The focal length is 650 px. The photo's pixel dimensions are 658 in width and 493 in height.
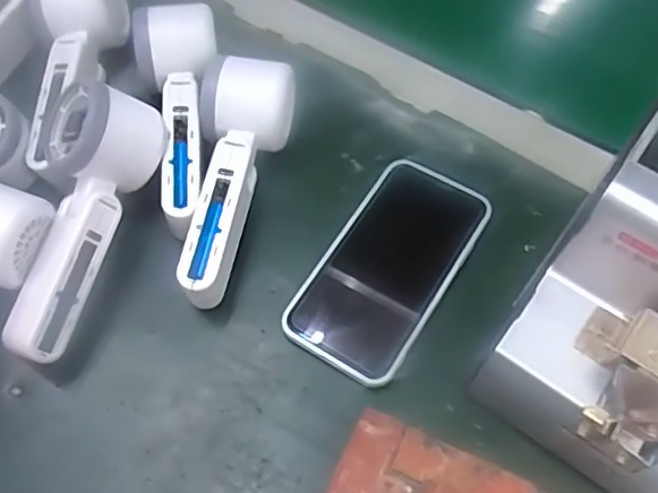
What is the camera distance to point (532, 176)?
1.402 ft

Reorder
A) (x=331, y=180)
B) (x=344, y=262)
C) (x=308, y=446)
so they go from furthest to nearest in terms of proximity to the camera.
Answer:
1. (x=331, y=180)
2. (x=344, y=262)
3. (x=308, y=446)

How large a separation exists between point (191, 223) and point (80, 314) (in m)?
0.083

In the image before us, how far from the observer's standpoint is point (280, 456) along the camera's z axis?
0.358 meters

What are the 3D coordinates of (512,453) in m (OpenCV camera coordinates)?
(0.101, 0.114, 0.363)

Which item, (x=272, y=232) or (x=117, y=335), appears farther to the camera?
(x=272, y=232)

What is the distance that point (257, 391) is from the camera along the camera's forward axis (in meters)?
0.373

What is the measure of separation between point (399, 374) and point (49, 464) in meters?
0.201

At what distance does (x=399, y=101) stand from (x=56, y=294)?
0.854ft

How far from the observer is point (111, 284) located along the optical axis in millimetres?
384

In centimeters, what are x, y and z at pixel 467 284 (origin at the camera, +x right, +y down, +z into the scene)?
(8.4, 2.3, 39.9)

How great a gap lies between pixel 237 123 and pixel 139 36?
0.287ft

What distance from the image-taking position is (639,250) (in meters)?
0.278

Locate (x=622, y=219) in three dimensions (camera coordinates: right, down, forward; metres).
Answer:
(0.120, -0.011, 0.272)

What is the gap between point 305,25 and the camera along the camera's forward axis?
1.605ft

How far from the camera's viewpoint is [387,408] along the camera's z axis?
371mm

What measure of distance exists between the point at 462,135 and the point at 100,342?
10.66 inches

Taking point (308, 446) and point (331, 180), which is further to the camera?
point (331, 180)

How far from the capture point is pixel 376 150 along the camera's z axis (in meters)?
0.448

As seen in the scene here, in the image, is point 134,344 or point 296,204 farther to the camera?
point 296,204

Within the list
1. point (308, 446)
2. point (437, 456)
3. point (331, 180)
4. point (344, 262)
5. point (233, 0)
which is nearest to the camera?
point (437, 456)

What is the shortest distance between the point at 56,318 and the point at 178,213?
9.1 centimetres

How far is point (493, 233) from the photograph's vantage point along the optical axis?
1.358 ft
